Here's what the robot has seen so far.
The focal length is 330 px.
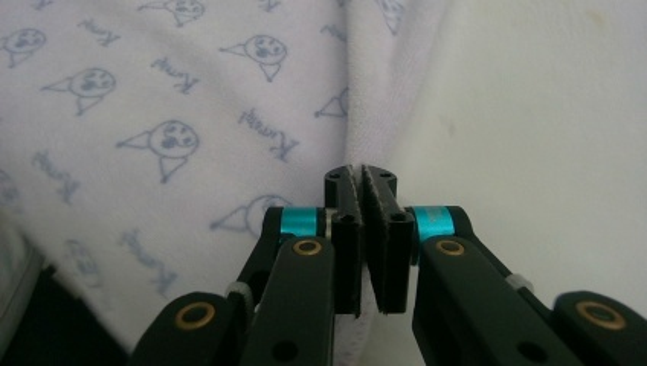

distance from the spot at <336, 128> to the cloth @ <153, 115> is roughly 8 centimeters
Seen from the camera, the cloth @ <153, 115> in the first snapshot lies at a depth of 15 centimeters.
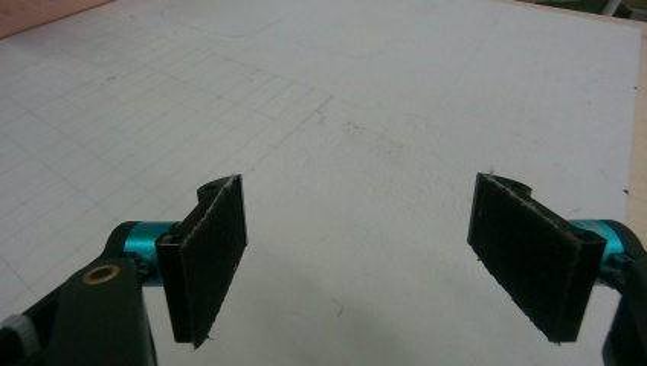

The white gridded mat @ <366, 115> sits 24 centimeters from the camera.
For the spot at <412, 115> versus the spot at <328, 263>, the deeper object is the spot at <412, 115>.
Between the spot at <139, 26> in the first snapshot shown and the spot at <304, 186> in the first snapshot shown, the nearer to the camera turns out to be the spot at <304, 186> in the first snapshot shown.
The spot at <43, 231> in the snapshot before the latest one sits 12 centimeters from the camera.
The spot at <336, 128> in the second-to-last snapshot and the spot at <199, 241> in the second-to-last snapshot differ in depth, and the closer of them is the spot at <199, 241> in the second-to-last snapshot.
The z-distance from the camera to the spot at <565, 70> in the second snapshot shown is 28 centimeters.
